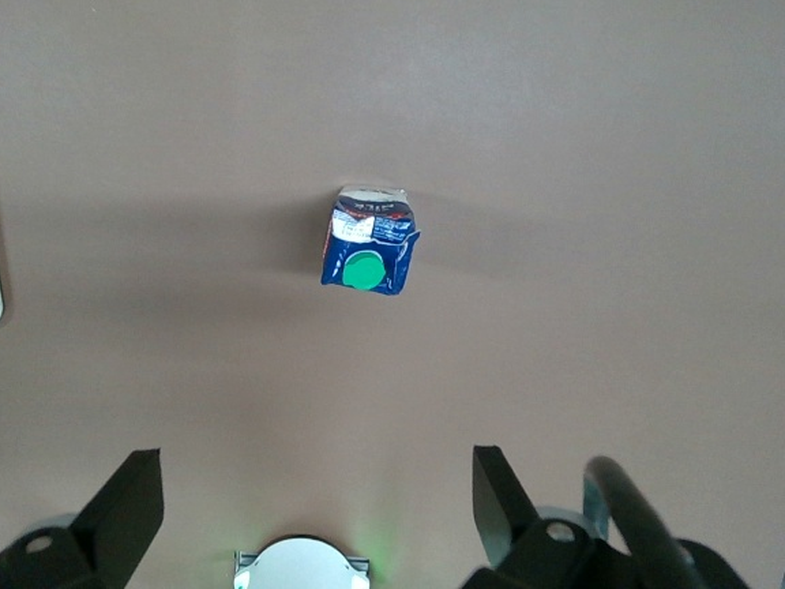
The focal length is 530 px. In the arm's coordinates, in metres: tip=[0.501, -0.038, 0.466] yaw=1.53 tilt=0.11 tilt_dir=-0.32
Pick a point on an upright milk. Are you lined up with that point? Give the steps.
Upright milk: pixel (370, 242)
Where the gripper would land: (345, 264)
Gap right in the picture ≈ 0.019 m
Gap up in the picture ≈ 0.018 m
Picture right, in the arm's axes = (cos(yaw), sin(yaw)) = (cos(1.53), sin(1.53)) = (0.041, 0.999)
Picture up, in the arm's axes = (-sin(yaw), cos(yaw)) = (-0.999, 0.041)
Move = gap right × picture right + gap up × picture up = 0.019 × (0.041, 0.999) + 0.018 × (-0.999, 0.041) = (-0.017, 0.020) m
Target = tip + move = (0.501, -0.038) + (-0.017, 0.020) = (0.484, -0.018) m
Distance to move = √((-0.017)² + 0.020²) = 0.026 m
Lined up (within 0.02 m)? 0.026 ≥ 0.02, so no
